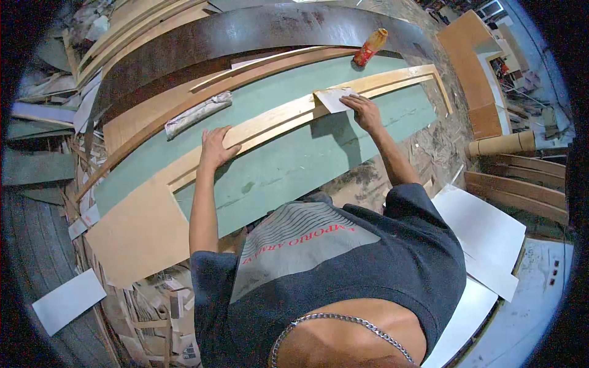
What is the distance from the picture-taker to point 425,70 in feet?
2.107

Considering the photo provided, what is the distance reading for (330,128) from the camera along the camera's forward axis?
0.622m

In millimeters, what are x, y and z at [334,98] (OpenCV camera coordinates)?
(131, -270, 532)

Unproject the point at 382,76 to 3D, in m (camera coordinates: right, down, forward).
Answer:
(0.358, -0.436, 0.596)

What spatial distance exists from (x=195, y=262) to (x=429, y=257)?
0.410 meters

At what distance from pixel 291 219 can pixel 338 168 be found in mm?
311

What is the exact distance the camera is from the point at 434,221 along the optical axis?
0.811 ft

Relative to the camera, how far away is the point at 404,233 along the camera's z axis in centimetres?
23.6

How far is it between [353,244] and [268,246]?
0.530ft

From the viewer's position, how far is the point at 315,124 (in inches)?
24.13

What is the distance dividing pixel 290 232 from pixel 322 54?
2.219ft

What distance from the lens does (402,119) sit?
2.207ft

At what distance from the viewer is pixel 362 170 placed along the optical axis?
1.488 meters

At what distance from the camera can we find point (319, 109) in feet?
1.899

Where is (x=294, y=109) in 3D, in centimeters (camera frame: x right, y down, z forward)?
(0.6, -23.4, 54.9)

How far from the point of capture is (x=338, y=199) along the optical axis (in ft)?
4.907

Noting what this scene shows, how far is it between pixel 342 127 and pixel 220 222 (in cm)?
52.6

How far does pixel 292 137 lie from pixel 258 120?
13.2cm
